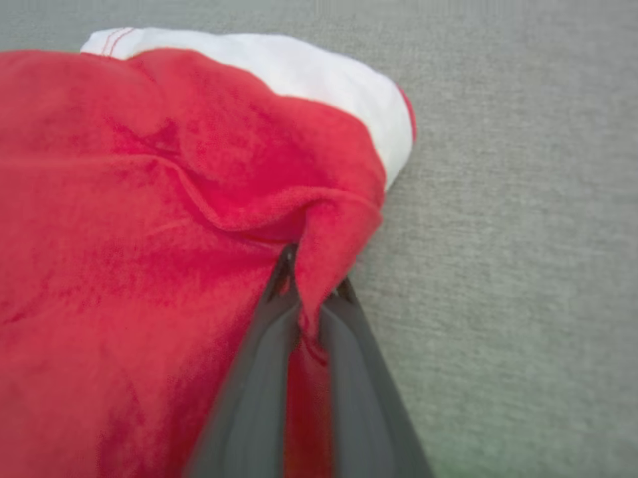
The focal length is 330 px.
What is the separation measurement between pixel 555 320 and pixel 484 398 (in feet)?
0.102

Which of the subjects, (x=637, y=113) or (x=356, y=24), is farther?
(x=356, y=24)

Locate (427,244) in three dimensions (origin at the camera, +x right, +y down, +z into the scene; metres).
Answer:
(0.035, 0.002, 0.106)

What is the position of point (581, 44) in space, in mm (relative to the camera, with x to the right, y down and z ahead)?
(116, -86, 139)

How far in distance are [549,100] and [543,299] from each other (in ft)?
0.269

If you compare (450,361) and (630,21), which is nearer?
(450,361)

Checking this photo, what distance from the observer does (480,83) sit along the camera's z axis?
0.133m

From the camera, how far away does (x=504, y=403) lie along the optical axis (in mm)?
87

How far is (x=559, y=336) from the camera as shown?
0.302 feet

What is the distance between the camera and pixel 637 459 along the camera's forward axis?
0.079 metres

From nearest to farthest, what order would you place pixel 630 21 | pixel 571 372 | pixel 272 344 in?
pixel 272 344, pixel 571 372, pixel 630 21

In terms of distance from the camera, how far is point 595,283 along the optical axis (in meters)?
0.097

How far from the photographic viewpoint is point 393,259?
0.345ft

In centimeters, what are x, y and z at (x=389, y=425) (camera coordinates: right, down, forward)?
(1.2, 3.1, 5.5)

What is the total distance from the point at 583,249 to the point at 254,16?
0.598ft

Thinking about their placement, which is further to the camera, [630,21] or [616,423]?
[630,21]

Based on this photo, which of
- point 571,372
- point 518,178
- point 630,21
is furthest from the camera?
point 630,21

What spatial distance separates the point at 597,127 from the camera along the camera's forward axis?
119 millimetres

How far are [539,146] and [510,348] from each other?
0.074 m

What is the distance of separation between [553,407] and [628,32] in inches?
6.66

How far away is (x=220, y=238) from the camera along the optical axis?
104mm

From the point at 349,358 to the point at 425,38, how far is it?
150 millimetres

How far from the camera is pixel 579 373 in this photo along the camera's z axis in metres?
0.088
